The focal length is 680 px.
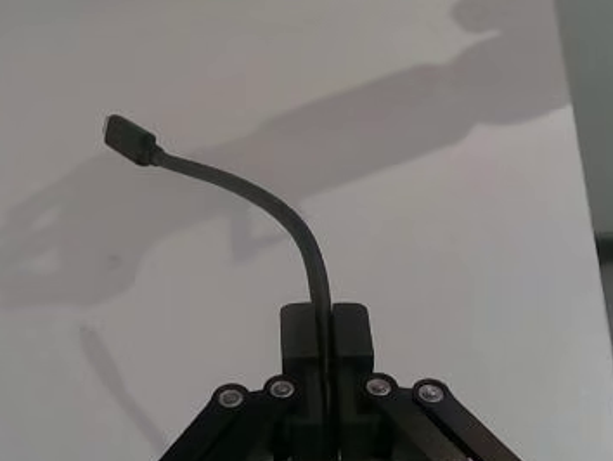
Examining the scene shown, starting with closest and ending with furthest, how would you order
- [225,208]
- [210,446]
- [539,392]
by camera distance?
[210,446] → [539,392] → [225,208]

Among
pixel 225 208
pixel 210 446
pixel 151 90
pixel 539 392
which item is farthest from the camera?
pixel 151 90

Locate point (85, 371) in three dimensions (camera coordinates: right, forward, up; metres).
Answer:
(-0.107, 0.328, -0.069)

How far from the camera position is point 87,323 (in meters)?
0.346

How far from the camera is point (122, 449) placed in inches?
11.74

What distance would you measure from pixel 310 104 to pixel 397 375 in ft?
0.613

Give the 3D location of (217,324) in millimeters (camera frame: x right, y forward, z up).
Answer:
(-43, 330, -46)

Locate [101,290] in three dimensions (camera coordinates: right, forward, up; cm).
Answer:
(-10.8, 35.8, -3.2)

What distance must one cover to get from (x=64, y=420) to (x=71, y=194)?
0.148 metres

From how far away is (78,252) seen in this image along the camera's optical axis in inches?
14.89

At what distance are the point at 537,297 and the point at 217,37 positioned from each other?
291 mm

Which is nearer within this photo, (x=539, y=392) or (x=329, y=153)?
(x=539, y=392)

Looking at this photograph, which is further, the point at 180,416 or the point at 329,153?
the point at 329,153

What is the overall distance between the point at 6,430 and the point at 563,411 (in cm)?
25.1

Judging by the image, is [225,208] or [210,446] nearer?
[210,446]

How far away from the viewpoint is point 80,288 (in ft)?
1.186

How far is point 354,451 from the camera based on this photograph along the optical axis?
5.87 inches

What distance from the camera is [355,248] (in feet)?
1.123

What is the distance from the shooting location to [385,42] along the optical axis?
43.9 centimetres

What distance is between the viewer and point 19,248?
0.390 metres

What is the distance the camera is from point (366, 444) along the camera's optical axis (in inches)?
5.87

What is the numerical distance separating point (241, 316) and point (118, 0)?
0.331m

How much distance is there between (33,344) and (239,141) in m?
0.162
